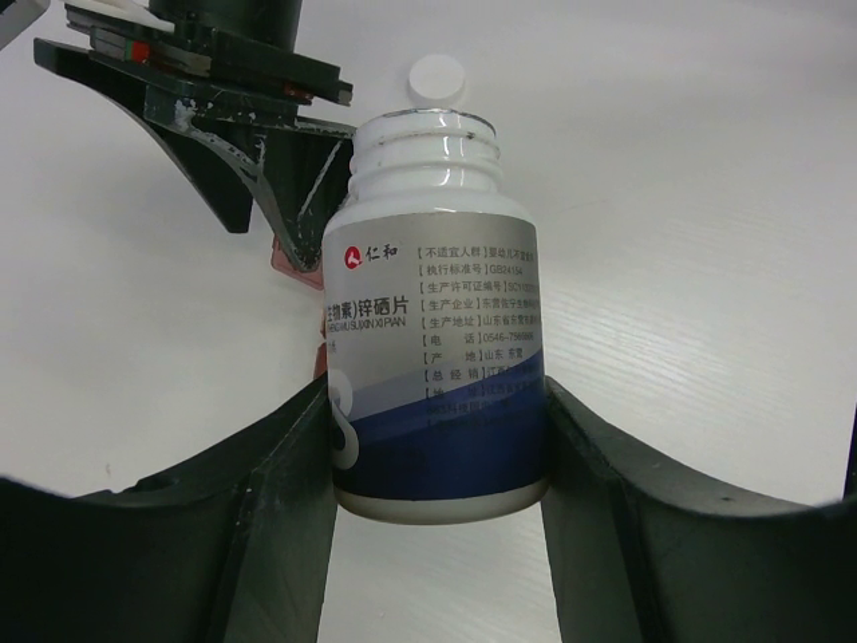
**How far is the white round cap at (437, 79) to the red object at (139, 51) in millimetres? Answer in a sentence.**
A string stretched from the white round cap at (437, 79) to the red object at (139, 51) would measure 228 millimetres.

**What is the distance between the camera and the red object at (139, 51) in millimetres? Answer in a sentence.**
The camera is separated from the red object at (139, 51) by 177 millimetres.

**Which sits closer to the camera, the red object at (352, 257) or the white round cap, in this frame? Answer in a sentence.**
Between the red object at (352, 257) and the white round cap, the one closer to the camera is the red object.

